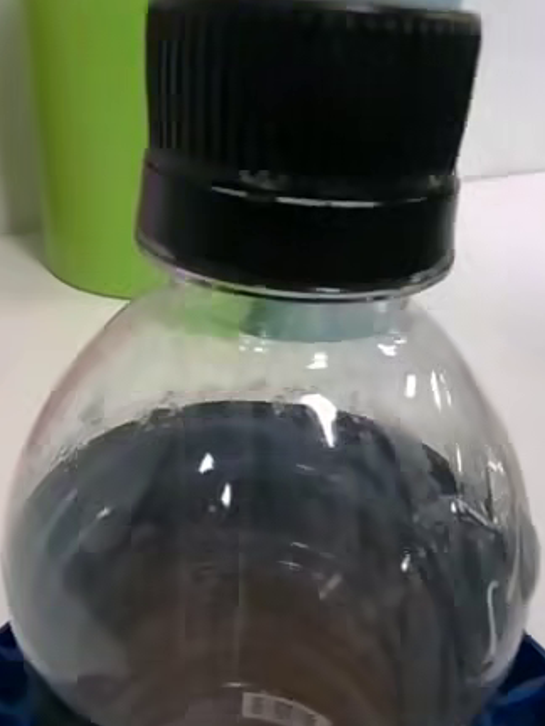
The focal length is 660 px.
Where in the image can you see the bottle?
[276,524]

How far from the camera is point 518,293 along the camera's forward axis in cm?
49.7

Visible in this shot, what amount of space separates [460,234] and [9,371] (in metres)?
0.425

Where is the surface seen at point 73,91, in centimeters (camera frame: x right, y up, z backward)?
(-11.3, 15.3, -37.9)

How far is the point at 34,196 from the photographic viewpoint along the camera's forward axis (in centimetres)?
52.1

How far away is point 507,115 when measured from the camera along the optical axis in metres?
0.770

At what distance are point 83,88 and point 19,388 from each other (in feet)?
0.569

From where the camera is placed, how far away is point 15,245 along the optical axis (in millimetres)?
504

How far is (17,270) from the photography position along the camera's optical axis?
0.465 meters

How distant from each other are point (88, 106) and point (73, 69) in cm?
2.0

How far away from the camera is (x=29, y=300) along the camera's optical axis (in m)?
0.426

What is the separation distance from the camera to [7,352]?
36.4cm

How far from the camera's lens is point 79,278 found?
1.444 feet

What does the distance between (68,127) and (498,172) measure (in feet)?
1.907

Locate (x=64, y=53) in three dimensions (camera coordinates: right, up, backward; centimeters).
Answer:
(-11.5, 17.1, -37.1)
